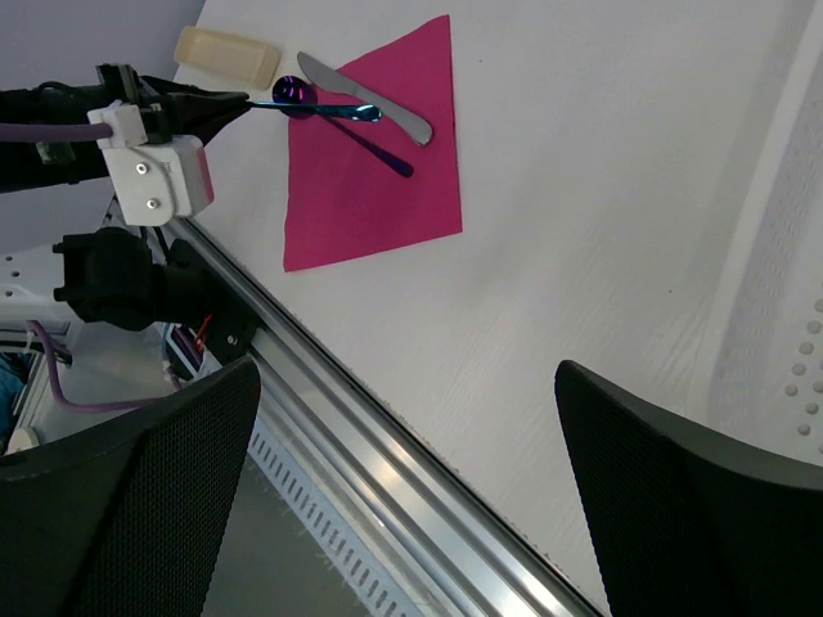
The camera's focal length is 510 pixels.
(1) to avoid bumping into the knife seen at column 327, row 77, should the gripper go left or right?
Solution: Right.
(2) Does the purple spoon seen at column 289, row 89 appear to the left of the jaws?
Solution: Yes.
(3) How should the paper seen at column 352, row 208 be displaced, using the camera's left/right, up/down and forward/back directions, so that it sits where the knife seen at column 327, row 77 is? In centimetres, please.
Solution: Left 3.1 cm, then up 14.2 cm, then forward 3.9 cm.
(4) Answer up or down. In the frame, which way is the purple spoon seen at column 289, row 89 from the paper seen at column 352, row 208?
Solution: Up.
